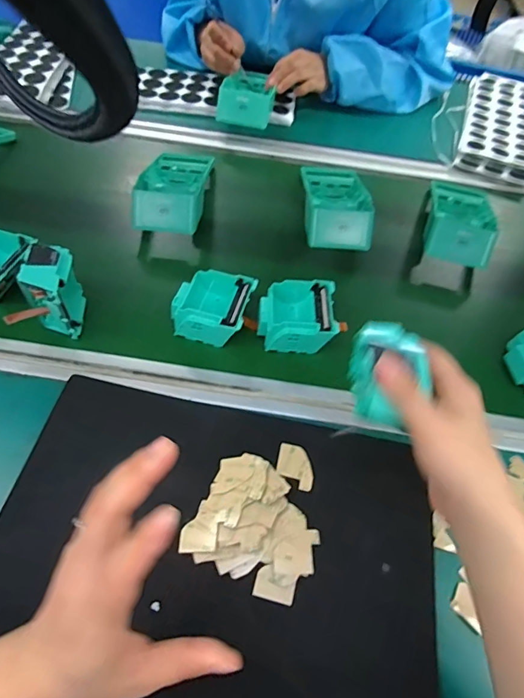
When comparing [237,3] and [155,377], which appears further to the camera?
[237,3]

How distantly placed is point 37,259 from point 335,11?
2.122ft

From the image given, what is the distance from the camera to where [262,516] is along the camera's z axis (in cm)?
35.9

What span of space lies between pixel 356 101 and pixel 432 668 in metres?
0.794

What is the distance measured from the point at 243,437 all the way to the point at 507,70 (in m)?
1.696

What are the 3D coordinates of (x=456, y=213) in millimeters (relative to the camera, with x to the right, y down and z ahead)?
(271, -189, 621)

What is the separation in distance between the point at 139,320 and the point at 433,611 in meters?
0.393

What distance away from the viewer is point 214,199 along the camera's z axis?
626 mm

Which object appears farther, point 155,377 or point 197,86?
point 197,86

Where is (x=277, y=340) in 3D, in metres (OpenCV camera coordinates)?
(0.017, -0.009, 0.469)

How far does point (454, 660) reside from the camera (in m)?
0.316

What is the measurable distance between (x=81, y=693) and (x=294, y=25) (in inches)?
35.80

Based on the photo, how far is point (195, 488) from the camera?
377mm

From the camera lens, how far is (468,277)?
58.0 centimetres

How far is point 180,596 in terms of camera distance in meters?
0.334

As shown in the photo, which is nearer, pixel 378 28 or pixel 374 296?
pixel 374 296

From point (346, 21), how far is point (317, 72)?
0.117 meters

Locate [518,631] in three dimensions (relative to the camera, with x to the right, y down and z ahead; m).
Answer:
(0.146, 0.160, 0.250)

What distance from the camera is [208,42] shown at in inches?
28.53

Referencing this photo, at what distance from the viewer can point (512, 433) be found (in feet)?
1.446

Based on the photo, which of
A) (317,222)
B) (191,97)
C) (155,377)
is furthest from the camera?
(191,97)

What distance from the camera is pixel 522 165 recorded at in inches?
27.13

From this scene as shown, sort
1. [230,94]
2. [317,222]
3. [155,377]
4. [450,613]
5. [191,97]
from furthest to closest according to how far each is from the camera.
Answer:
[191,97]
[230,94]
[317,222]
[155,377]
[450,613]
